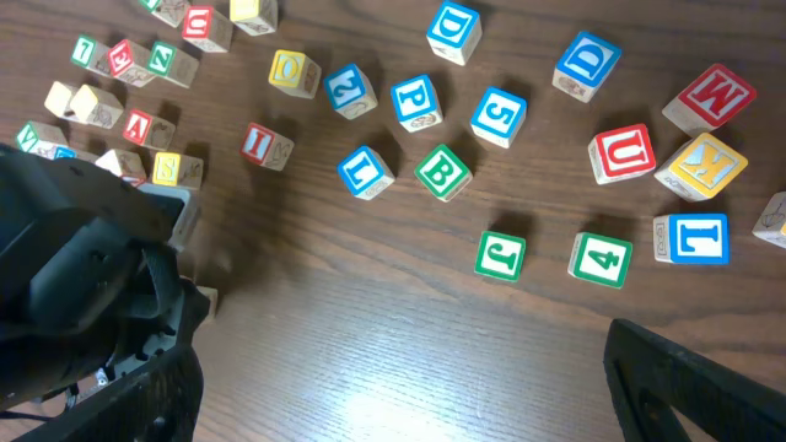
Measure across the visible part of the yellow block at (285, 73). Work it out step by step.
Physical size ≈ 3.0 cm
Opposite edges: (282, 87), (291, 52)
Size in pixels = √((291 − 282)² + (87 − 52)²) = 36 px
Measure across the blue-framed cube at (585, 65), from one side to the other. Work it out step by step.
Physical size ≈ 3.2 cm
Opposite edges: (565, 53), (605, 78)
Size in pixels = √((605 − 565)² + (78 − 53)²) = 47 px
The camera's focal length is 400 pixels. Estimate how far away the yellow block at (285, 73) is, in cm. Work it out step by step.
Distance = focal length × physical size ÷ size in pixels = 400 × 3.0 ÷ 36 = 33.3 cm
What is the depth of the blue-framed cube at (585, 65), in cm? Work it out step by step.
Distance = focal length × physical size ÷ size in pixels = 400 × 3.2 ÷ 47 = 27.2 cm
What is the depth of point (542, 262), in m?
0.294
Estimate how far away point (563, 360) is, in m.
0.286
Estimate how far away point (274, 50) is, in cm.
37.6
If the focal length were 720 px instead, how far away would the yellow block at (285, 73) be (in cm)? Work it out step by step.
Distance = focal length × physical size ÷ size in pixels = 720 × 3.0 ÷ 36 = 60.0 cm
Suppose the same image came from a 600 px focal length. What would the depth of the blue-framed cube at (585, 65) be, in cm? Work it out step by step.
Distance = focal length × physical size ÷ size in pixels = 600 × 3.2 ÷ 47 = 40.9 cm
